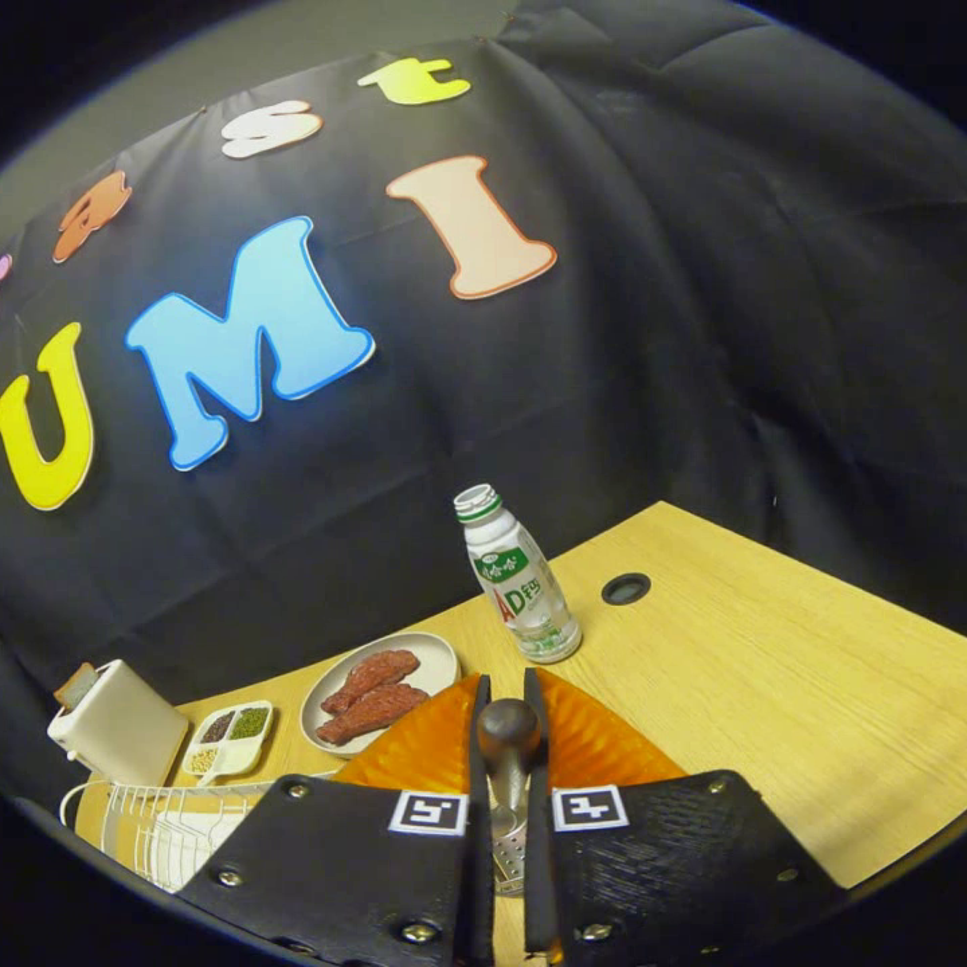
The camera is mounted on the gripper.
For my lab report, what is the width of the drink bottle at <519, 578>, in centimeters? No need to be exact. About 6cm.
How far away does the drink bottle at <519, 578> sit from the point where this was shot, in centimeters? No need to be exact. Around 35cm.
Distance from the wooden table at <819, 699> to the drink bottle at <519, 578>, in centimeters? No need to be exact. 26cm
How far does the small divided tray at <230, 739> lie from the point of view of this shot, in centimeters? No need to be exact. 40cm, roughly.
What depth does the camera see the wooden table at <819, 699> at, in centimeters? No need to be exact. The camera is 21cm from the wooden table at <819, 699>.
